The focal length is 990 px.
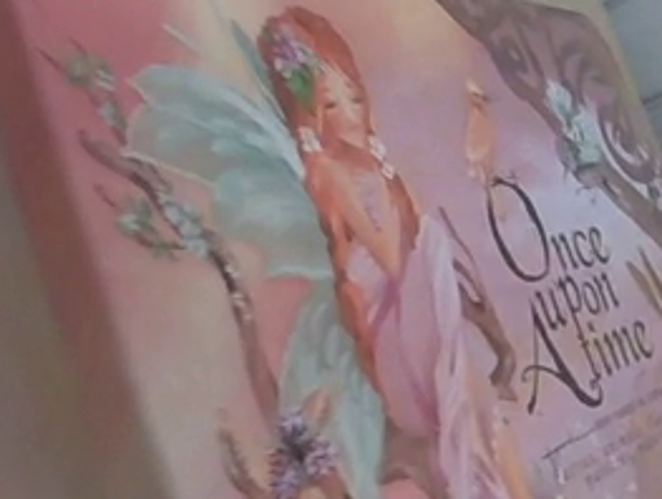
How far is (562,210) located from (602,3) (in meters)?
0.411

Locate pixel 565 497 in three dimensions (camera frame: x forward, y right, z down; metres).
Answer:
(0.221, 0.051, 0.054)

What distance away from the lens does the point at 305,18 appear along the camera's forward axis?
21.1 centimetres

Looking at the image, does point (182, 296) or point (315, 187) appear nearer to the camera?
point (182, 296)

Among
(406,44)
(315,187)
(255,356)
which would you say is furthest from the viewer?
(406,44)

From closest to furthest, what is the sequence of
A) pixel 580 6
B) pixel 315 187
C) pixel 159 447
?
pixel 159 447, pixel 315 187, pixel 580 6

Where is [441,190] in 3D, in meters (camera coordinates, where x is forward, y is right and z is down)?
(0.228, 0.024, -0.013)

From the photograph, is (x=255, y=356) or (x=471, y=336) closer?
(x=255, y=356)

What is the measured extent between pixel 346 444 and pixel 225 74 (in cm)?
7.1

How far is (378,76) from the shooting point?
0.224 m

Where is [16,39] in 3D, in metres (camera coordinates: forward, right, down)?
(0.152, -0.050, -0.033)

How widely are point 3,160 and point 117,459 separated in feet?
0.171

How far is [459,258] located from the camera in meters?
0.224

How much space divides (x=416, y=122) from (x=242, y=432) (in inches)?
3.96

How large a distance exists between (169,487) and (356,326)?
5.8 cm

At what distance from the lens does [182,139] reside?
0.168m

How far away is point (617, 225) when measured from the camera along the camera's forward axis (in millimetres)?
294

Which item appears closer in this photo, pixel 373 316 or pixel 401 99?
pixel 373 316

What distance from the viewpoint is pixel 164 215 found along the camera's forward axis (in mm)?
159

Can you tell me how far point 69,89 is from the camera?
0.503 ft

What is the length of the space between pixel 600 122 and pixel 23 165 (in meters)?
0.207

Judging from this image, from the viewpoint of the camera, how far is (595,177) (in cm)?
29.6

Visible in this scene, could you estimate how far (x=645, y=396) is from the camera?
268 millimetres
